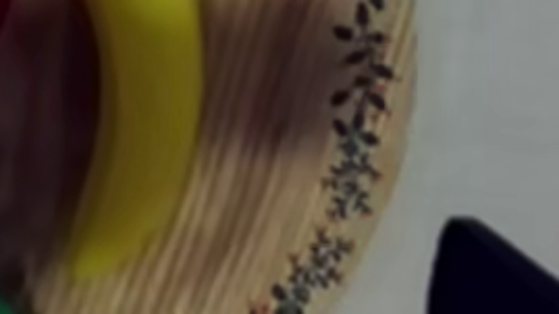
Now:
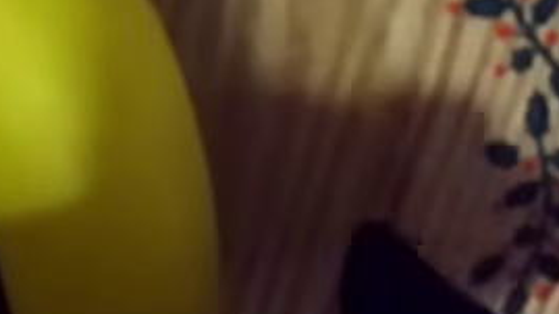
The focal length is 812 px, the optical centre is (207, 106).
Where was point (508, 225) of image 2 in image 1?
[349, 74]
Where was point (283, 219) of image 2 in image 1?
[230, 63]
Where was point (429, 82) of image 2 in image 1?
out of view
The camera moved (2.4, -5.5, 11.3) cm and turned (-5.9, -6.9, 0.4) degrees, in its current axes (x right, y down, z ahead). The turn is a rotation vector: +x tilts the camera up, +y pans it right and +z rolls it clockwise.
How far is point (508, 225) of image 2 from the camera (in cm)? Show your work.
Same point in image 1: (349, 74)
Lens distortion: too large to triangulate
Depth: about 12.6 cm
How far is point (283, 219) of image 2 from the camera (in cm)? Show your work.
Same point in image 1: (230, 63)
Lens distortion: small
With the camera's turn undone = (230, 63) rotated by (5.9, 6.9, -0.4) degrees = (329, -23)
Disparity in y = -23 - 219 = -242 px
Pixels from centre = -23 - 106 = -129 px
Depth = (focal length * move down - pixels from centre * move ahead) / disparity = (812 * (-5.5) - (-129) * 11.3) / (-242) = (-4466 - (-1457.7)) / (-242) = -3008.3 / (-242) = 12.4 cm
